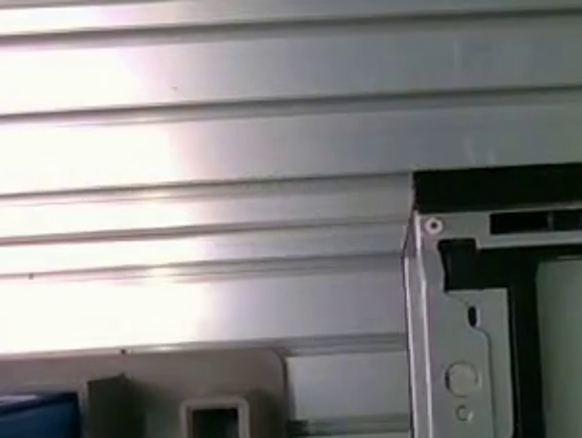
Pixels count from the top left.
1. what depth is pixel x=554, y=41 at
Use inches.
Approx. 14.9 in.
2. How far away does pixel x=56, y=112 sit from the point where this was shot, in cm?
Approx. 40.5 cm.
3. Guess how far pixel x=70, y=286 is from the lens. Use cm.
Approx. 39.2 cm.
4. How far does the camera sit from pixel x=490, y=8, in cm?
Approx. 38.4 cm.
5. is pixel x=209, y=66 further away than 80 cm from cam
No.
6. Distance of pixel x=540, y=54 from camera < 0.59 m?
Yes.
